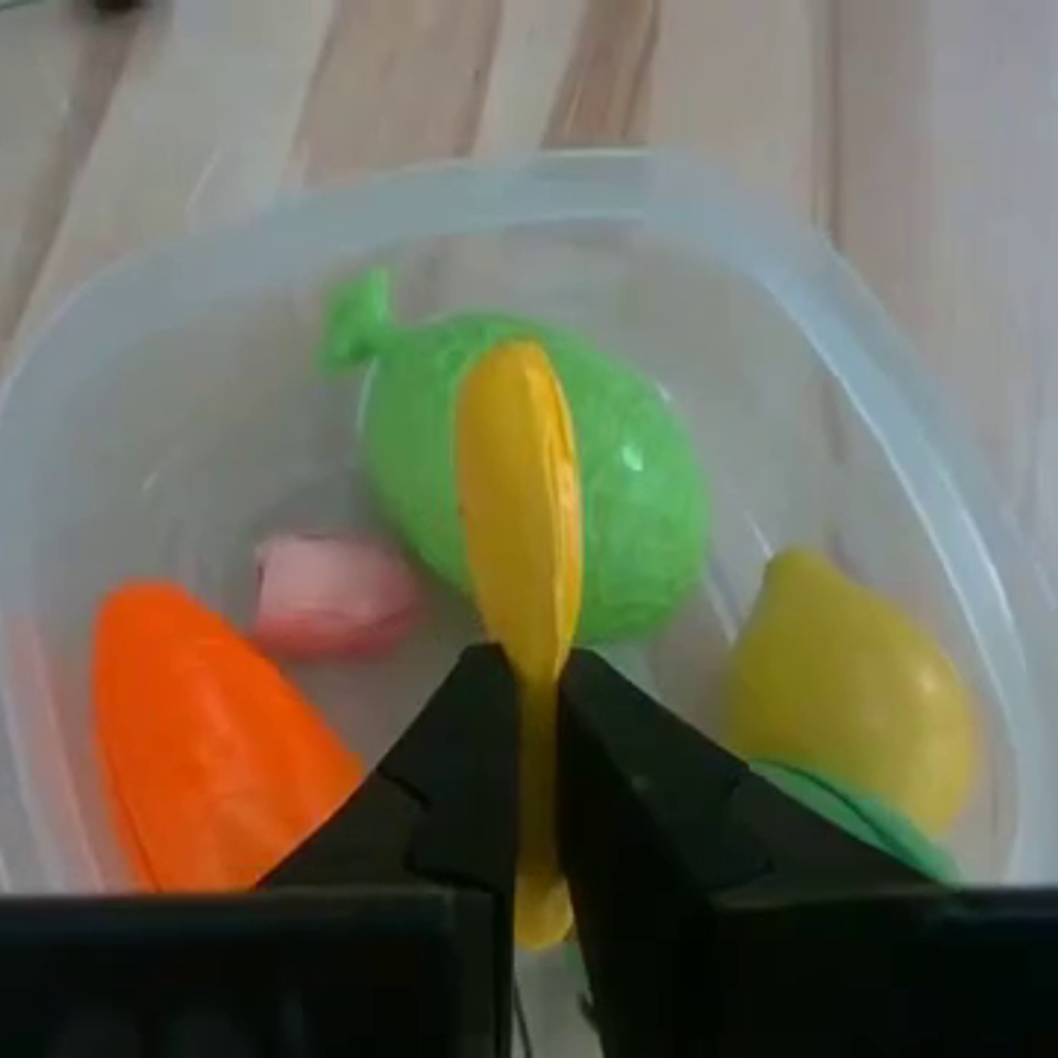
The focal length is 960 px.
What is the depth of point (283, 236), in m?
0.176
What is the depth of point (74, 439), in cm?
15.7
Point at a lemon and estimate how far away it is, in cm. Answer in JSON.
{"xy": [850, 695], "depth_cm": 16.4}
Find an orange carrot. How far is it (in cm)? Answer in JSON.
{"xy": [210, 736], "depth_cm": 14.2}
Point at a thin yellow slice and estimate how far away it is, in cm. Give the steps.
Pixel: (521, 501)
Edges: (505, 343), (559, 943)
Size in pixels = sqrt((559 - 505)^2 + (943 - 343)^2) = 602 px
Actual size: about 6.5 cm
Distance from the camera = focal length * actual size / size in pixels = 960 * 6.5 / 602 = 10.4 cm
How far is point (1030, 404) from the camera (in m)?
0.249
